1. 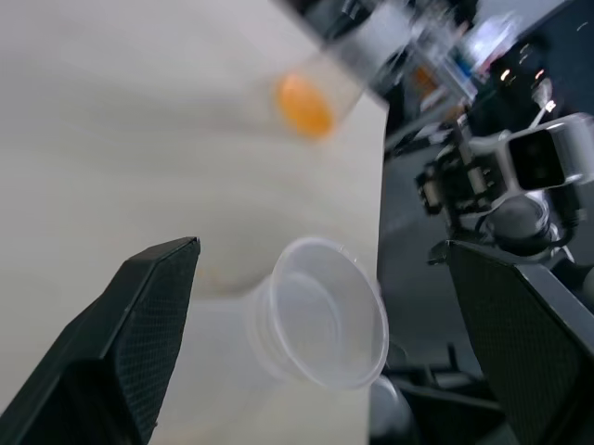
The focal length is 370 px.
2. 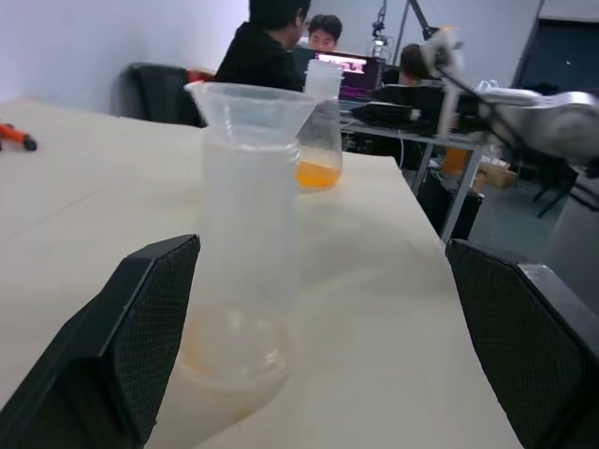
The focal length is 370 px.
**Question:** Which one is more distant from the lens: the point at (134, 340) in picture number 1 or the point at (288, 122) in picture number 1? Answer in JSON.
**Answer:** {"estimate": "point at (288, 122) in picture number 1"}

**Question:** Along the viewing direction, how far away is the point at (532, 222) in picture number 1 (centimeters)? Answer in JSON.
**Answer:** {"estimate_cm": 37.3}

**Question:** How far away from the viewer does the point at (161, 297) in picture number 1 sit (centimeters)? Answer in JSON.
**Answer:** {"estimate_cm": 7.5}

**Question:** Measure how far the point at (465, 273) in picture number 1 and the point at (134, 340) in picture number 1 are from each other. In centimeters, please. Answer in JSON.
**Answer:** {"estimate_cm": 7.8}

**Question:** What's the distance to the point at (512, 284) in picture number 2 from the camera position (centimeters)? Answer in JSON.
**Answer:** {"estimate_cm": 7.3}

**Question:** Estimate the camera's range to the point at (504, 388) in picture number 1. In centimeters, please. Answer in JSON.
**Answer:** {"estimate_cm": 7.5}

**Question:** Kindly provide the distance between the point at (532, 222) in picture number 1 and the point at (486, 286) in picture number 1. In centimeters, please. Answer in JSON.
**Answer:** {"estimate_cm": 35.2}

